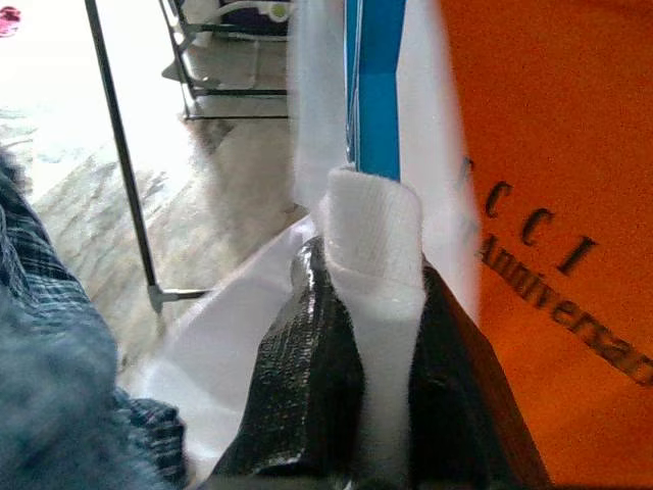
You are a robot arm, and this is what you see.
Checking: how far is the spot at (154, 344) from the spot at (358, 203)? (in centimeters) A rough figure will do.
83
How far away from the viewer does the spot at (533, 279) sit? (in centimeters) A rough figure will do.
24
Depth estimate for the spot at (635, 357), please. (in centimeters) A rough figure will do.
22
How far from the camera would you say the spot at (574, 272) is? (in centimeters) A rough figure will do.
23
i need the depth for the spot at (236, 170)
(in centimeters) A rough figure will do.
110
